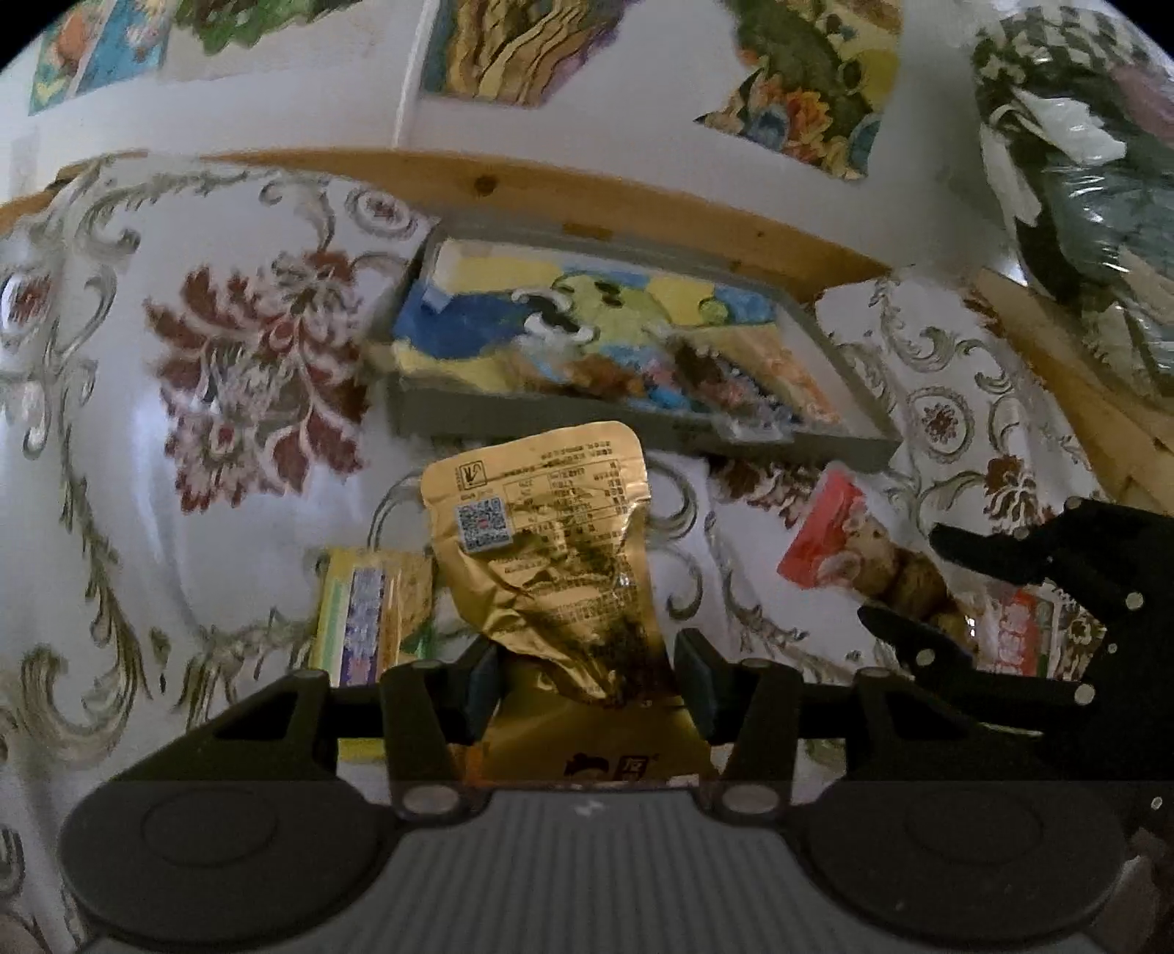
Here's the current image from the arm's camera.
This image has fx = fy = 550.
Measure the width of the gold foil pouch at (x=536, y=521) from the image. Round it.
Approx. 0.05 meters
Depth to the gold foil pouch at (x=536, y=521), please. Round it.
Approx. 0.14 meters
